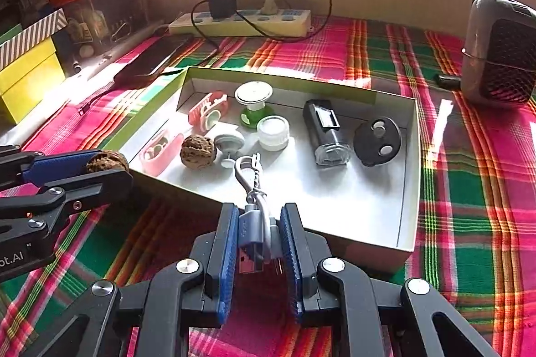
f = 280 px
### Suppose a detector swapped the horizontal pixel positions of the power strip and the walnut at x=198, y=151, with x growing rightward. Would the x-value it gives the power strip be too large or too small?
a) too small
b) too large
a

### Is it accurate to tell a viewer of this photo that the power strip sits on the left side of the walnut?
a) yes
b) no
b

